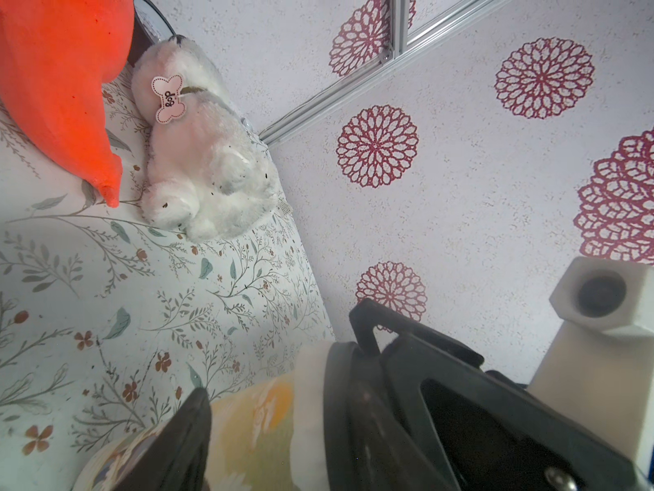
Give me the depth of the spot at [173, 298]. I need it in cm. Round it. approximately 25 cm
What's the z-distance of the spot at [117, 470] from the camera? I need it in cm. Round it. approximately 13 cm
which is nearer, the spot at [179, 384] or the spot at [348, 145] the spot at [179, 384]
Order the spot at [182, 327] and the spot at [375, 169] by distance to the camera: which is closest? the spot at [182, 327]
